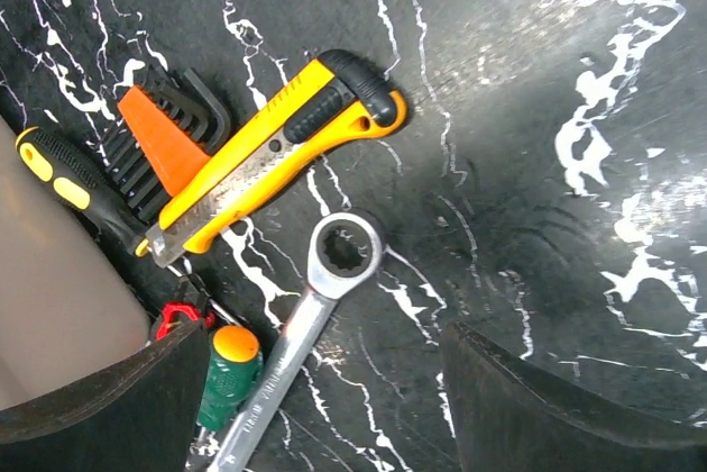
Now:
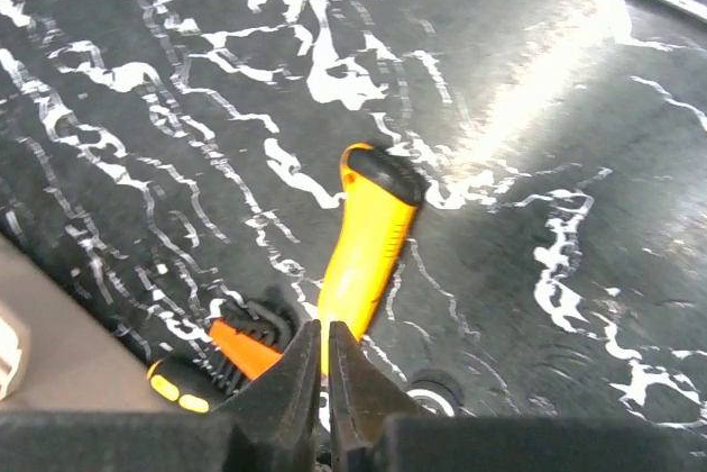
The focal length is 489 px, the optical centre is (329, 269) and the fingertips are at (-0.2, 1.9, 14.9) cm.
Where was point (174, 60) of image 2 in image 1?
out of view
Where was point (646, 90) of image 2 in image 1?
out of view
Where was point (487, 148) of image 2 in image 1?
out of view
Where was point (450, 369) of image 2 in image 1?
[415, 214]
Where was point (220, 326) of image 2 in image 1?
[131, 94]
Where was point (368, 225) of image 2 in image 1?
out of view
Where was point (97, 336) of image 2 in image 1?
out of view
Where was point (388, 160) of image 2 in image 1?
out of view
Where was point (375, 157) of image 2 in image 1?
out of view
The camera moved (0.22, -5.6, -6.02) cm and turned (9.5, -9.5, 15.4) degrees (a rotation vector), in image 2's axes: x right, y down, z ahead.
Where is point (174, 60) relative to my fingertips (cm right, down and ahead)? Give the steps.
Match in image 1: out of view, so can't triangulate
Depth by eye ~ 27.8 cm
Right of the camera = (x - centre x) * depth / focal length = (174 - 329) * 27.8 / 489 = -8.8 cm
Down from the camera = (y - centre y) * depth / focal length = (60 - 269) * 27.8 / 489 = -11.9 cm
From the fingertips = (right, down, depth) - fingertips = (-8.8, -11.9, 27.8) - (-0.2, 1.9, 14.9) = (-8.6, -13.8, 12.9) cm
Would the fingertips close on that exact spot? no
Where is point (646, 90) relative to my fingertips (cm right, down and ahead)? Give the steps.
Match in image 1: out of view, so can't triangulate
Depth by eye ~ 18.9 cm
Right of the camera ~ 12.5 cm
Down from the camera ~ -7.0 cm
From the fingertips = (right, down, depth) - fingertips = (12.5, -7.0, 18.9) - (-0.2, 1.9, 14.9) = (12.7, -8.9, 4.0) cm
Would the fingertips close on that exact spot? no
